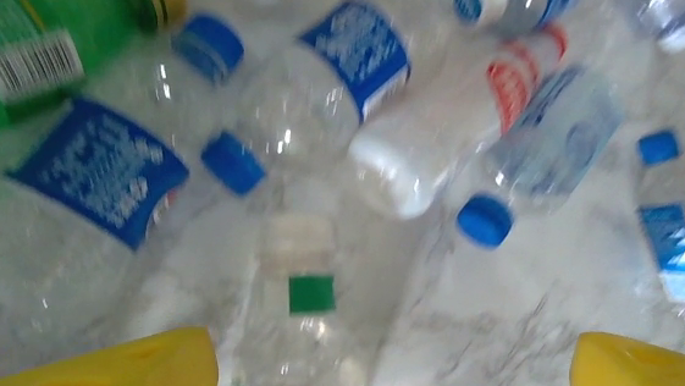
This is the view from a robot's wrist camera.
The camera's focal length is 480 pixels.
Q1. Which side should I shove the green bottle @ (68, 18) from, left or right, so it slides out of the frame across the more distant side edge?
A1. left

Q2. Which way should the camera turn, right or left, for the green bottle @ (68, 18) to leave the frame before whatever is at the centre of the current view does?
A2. right

